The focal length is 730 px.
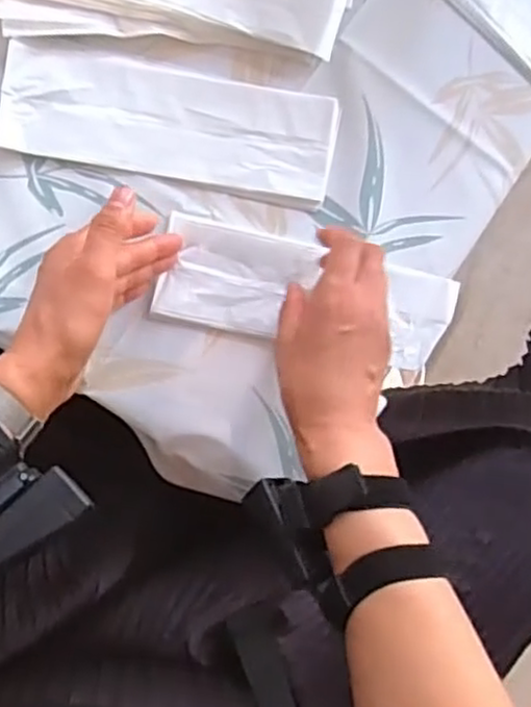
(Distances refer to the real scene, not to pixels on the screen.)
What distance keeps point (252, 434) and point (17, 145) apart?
0.285m

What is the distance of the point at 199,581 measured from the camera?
0.660 meters

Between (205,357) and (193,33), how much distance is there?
0.251m

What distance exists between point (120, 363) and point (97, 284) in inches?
5.55

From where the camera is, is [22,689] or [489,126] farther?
[489,126]

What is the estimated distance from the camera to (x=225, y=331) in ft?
1.872

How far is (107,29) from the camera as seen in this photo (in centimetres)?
54.0

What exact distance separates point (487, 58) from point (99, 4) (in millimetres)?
314

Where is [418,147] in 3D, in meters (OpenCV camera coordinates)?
(0.124, -0.167, 0.583)

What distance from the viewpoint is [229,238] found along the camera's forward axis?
566mm

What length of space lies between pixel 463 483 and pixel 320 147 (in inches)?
11.44

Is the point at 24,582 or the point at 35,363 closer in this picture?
the point at 35,363

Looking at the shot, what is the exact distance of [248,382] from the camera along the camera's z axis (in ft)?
1.876

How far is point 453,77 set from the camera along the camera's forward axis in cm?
58.3

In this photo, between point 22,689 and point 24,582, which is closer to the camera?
point 22,689

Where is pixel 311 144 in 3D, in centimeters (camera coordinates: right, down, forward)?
(3.7, -16.6, 56.8)

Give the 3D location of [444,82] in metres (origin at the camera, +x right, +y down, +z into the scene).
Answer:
(0.145, -0.220, 0.582)

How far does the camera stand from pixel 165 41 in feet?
1.800

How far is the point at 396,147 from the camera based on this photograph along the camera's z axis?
580 mm

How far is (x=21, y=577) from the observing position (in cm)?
54.1

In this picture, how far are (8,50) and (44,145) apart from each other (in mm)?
73
